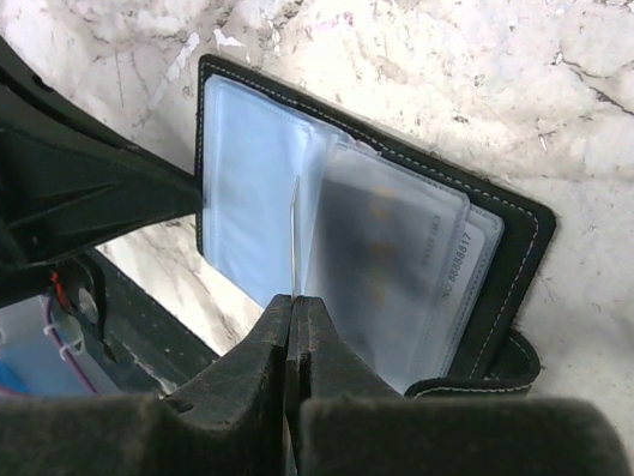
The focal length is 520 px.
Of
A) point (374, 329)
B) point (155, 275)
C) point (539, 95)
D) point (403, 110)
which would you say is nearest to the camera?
point (539, 95)

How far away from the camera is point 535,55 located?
0.134 m

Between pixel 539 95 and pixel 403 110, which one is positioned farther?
pixel 403 110

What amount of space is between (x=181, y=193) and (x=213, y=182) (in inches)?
0.60

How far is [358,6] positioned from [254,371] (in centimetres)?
12.7

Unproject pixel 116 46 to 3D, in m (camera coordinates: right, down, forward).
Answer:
(-0.107, -0.103, 0.279)

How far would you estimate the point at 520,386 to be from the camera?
0.478 ft

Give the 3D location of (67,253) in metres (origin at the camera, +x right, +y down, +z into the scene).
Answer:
(-0.111, 0.007, 0.231)

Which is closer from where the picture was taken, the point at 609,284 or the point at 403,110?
the point at 609,284

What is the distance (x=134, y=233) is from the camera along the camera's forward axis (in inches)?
13.18

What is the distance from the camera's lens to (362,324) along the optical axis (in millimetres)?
196

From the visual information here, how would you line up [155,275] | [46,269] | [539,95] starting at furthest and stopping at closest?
[46,269], [155,275], [539,95]

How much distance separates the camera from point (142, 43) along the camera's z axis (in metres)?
0.261

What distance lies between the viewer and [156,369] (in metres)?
0.374

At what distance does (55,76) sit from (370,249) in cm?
27.5

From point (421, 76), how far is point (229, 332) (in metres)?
0.183

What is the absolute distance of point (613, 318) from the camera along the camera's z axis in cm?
14.0

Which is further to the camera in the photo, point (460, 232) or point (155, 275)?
point (155, 275)

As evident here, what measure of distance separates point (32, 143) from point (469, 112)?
16.1 cm

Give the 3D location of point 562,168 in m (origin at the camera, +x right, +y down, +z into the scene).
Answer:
(0.066, -0.019, 0.138)

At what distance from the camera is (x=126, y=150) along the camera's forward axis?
0.736ft

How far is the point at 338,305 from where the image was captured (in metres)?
0.203

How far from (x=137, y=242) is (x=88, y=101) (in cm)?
9.3
